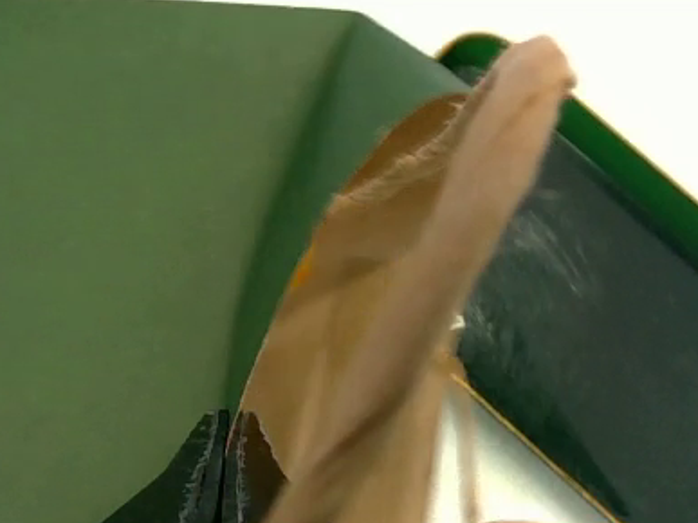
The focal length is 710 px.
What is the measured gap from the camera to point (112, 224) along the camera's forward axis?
183mm

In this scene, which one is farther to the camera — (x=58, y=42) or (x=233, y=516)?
(x=58, y=42)

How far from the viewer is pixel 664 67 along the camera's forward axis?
47.7 cm

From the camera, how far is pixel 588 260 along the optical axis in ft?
1.341

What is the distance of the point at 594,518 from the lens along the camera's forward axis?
361mm

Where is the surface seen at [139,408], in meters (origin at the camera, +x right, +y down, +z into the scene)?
(-0.054, 0.038, 0.177)

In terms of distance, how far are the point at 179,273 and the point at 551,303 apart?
0.261 metres

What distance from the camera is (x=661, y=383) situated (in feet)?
1.295

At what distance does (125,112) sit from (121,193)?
0.022 m

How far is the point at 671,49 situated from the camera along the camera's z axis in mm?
485

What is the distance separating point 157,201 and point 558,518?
273mm

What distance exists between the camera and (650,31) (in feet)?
1.589

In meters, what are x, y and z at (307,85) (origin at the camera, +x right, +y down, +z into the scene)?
(-0.011, -0.047, 0.192)

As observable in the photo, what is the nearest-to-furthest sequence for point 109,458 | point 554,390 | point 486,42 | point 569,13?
point 109,458 → point 554,390 → point 486,42 → point 569,13

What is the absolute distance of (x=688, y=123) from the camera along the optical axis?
467mm

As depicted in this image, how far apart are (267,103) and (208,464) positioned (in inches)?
4.38

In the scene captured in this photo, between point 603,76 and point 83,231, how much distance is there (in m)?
0.376

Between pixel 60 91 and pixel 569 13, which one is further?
pixel 569 13

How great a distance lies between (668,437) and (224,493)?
349 millimetres

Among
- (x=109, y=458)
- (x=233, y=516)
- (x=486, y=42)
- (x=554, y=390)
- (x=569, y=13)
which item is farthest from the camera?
(x=569, y=13)

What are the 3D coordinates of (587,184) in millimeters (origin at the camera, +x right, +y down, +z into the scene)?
(137, -44, 426)

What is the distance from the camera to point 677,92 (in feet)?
1.551

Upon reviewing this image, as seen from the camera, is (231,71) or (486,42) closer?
(231,71)
